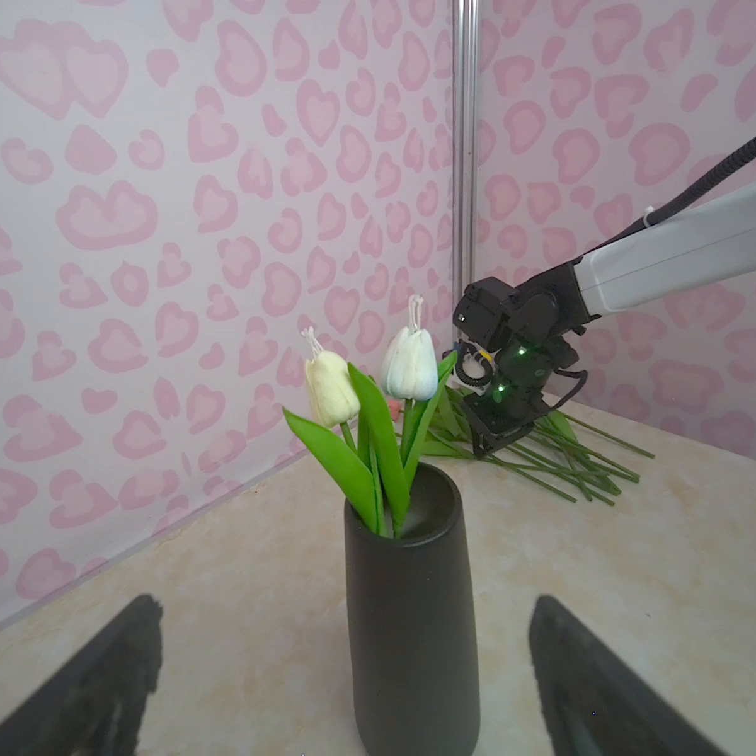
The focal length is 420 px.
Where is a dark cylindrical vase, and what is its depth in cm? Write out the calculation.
Position in the image: (412, 634)
Edges: (347, 616), (473, 607)
Size in the image = √((473 - 347)² + (616 - 607)²) = 126 px
True size ≈ 7.9 cm
Depth = focal length · true size / size in the image = 420 · 7.9 / 126 = 26.3 cm
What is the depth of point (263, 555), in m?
0.507
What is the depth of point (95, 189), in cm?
45.3
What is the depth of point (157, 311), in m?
0.519
